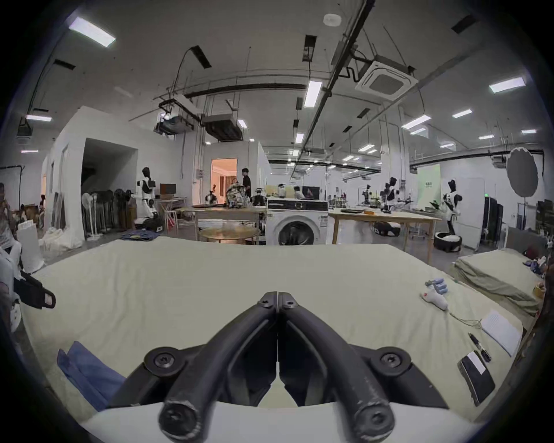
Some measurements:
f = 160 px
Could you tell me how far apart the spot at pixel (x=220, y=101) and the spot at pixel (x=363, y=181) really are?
about 7.848 m
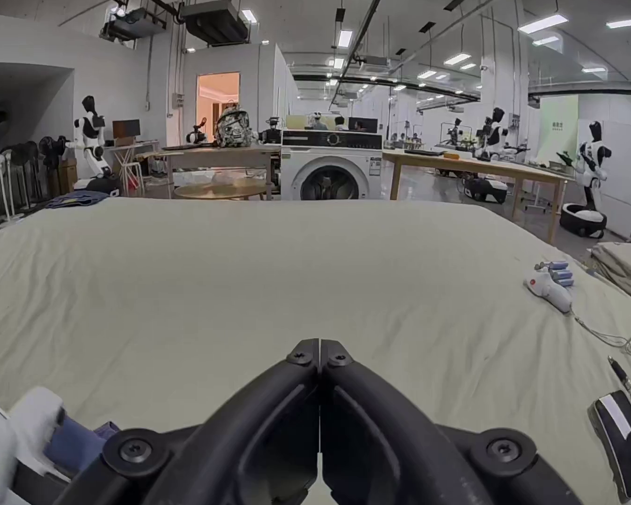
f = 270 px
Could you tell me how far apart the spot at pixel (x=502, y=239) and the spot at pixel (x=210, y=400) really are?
about 0.841 m
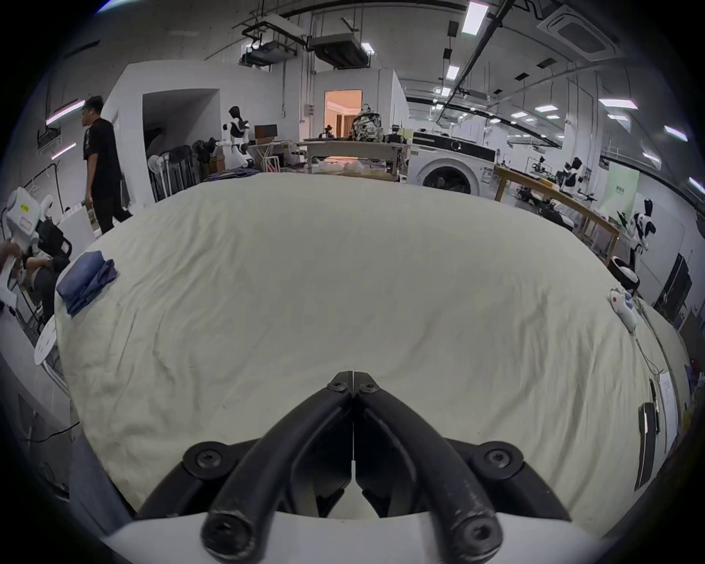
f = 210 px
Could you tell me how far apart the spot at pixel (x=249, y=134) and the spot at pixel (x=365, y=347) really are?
about 6.075 m
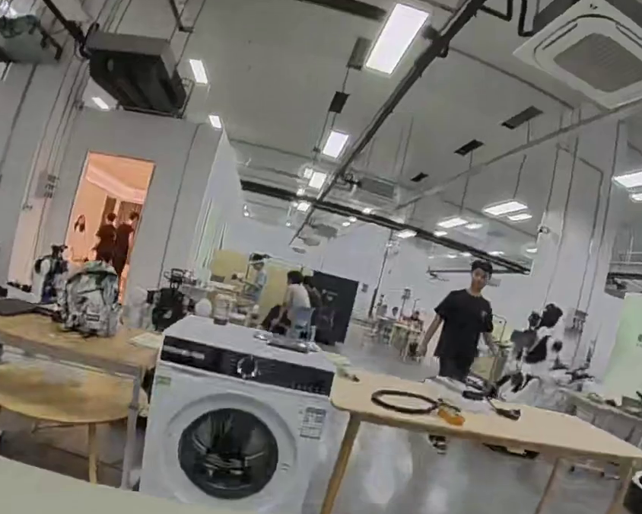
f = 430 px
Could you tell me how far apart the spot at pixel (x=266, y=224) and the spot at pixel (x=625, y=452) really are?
about 7.849 m
